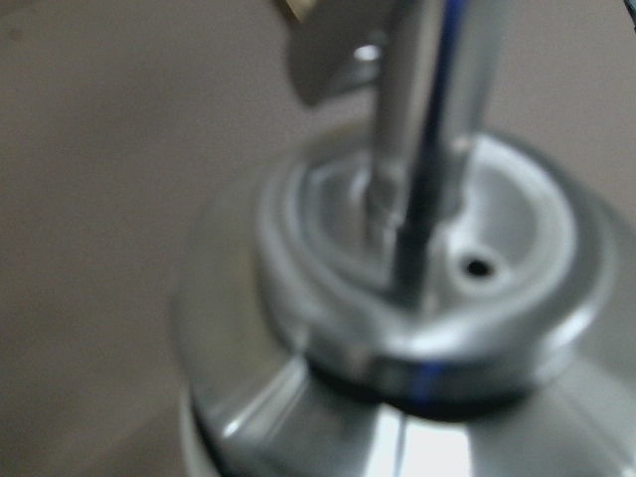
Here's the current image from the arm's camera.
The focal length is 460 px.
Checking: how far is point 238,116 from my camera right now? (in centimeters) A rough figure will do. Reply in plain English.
The range from the camera to point 238,116 is 27 centimeters.
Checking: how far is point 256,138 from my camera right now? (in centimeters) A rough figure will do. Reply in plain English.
The range from the camera to point 256,138 is 28 centimeters.
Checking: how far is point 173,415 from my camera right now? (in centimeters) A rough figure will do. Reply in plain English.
The range from the camera to point 173,415 is 26 centimeters.
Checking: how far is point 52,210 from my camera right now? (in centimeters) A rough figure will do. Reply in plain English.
The range from the camera to point 52,210 is 24 centimeters.
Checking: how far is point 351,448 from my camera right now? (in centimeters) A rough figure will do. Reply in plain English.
The range from the camera to point 351,448 is 10 centimeters.
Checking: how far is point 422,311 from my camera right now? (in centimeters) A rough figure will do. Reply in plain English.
The range from the camera to point 422,311 is 13 centimeters.
